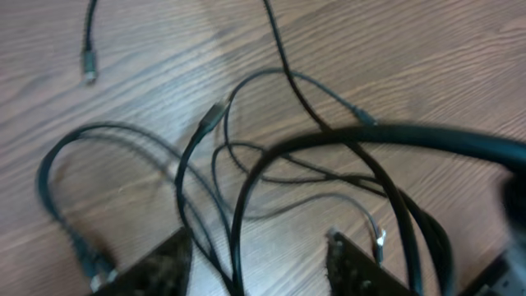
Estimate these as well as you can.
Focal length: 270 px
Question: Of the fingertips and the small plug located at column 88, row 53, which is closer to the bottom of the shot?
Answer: the fingertips

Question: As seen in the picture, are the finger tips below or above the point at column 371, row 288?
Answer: above

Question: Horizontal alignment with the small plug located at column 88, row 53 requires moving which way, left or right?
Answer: left

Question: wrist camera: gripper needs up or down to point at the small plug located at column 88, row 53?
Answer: up

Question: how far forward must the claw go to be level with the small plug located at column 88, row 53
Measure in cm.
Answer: 19.4

